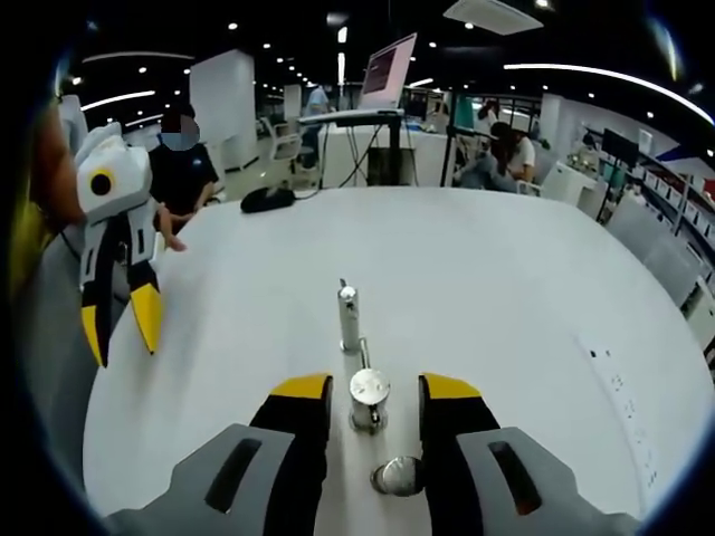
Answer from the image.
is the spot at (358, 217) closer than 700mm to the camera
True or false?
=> True
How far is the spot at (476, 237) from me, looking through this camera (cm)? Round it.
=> 35cm
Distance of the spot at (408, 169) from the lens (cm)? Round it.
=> 187cm
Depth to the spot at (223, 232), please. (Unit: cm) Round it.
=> 35cm
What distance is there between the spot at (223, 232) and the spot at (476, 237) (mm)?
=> 422mm
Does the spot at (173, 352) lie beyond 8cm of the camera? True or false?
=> True
